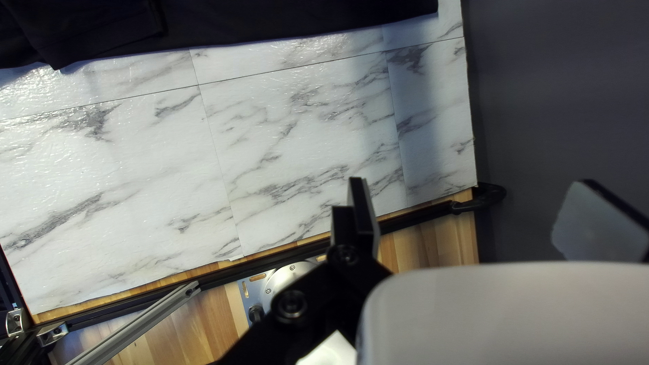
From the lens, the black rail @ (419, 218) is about 25.7 inches away.
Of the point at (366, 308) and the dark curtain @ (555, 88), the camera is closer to the point at (366, 308).
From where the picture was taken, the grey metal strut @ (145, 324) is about 18.1 inches away.
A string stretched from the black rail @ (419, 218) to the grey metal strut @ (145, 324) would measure 18.5 inches.
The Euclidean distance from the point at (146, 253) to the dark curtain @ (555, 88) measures 26.2 inches.
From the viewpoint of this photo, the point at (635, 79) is 17.5 inches away.
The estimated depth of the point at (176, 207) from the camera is 21.2 inches.
